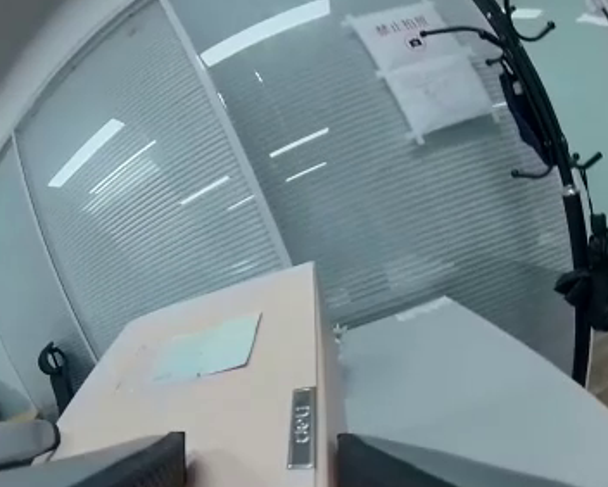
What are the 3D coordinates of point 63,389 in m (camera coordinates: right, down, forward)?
(-1.160, 0.654, 0.787)

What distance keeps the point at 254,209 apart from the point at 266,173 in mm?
123

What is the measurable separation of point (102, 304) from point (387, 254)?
3.856 ft

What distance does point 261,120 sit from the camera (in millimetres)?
847

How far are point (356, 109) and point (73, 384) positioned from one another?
6.094ft

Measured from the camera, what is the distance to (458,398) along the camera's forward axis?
14.19 inches

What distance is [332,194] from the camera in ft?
2.758

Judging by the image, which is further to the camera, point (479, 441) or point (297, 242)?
point (297, 242)

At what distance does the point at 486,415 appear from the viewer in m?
0.302

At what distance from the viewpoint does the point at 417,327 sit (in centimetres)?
67.0

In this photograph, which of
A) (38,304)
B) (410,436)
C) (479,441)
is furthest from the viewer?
(38,304)

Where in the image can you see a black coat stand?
[555,135]

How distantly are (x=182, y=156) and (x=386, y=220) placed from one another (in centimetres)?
71.6

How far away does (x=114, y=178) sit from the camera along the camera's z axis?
0.892 m

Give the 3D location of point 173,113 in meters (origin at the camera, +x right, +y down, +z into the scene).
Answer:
(-0.447, -0.498, 0.865)

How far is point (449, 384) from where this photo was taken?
40.2cm

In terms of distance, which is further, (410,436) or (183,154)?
(183,154)

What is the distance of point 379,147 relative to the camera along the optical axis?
82.1 centimetres
